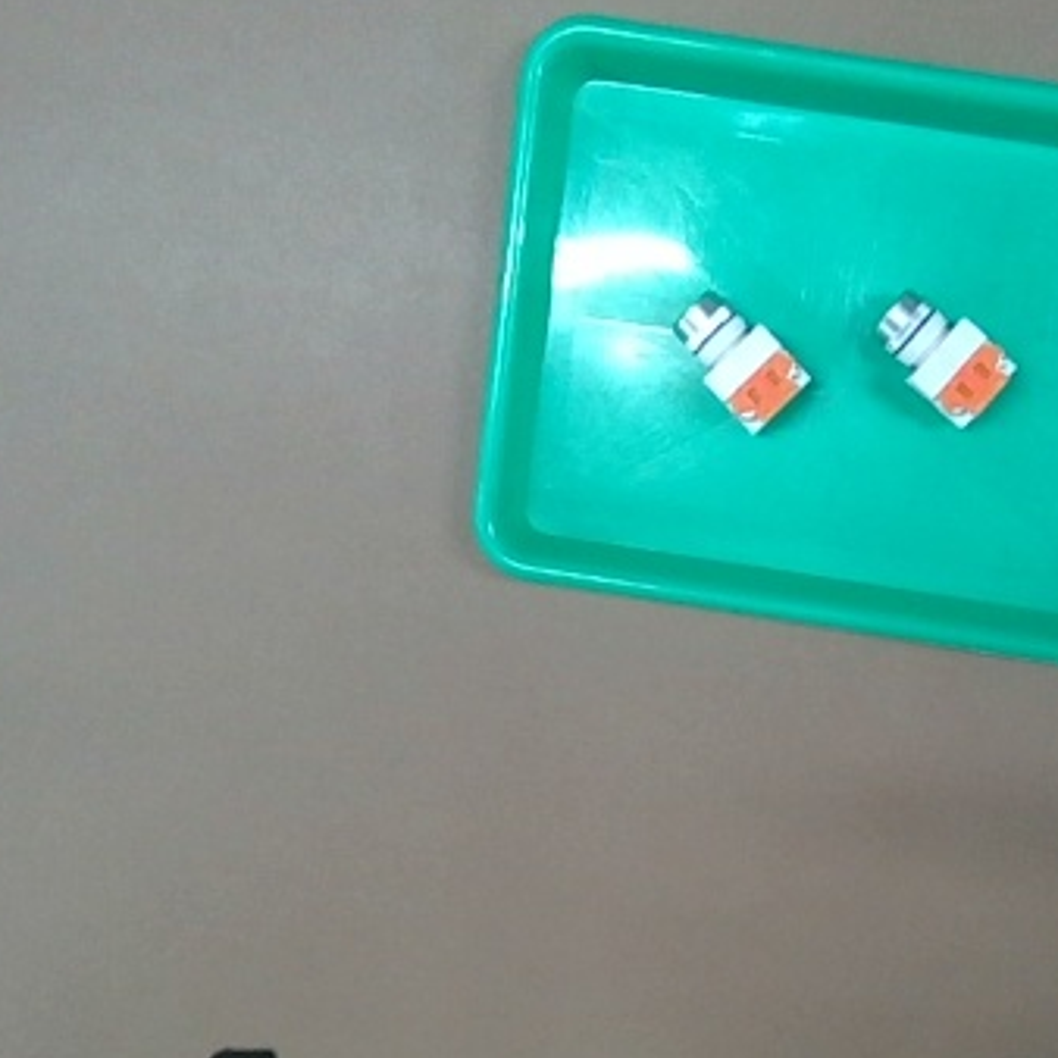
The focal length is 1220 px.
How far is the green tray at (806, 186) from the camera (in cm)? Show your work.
Physical size ≈ 24.9 cm
Opposite edges: (825, 620), (908, 66)
Apparent size = √((908 - 825)² + (620 - 66)²) = 560 px
Depth = focal length · physical size / apparent size = 1220 · 24.9 / 560 = 54.2 cm
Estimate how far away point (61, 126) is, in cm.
56.9
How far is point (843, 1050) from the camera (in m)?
0.656
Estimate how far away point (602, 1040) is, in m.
0.661
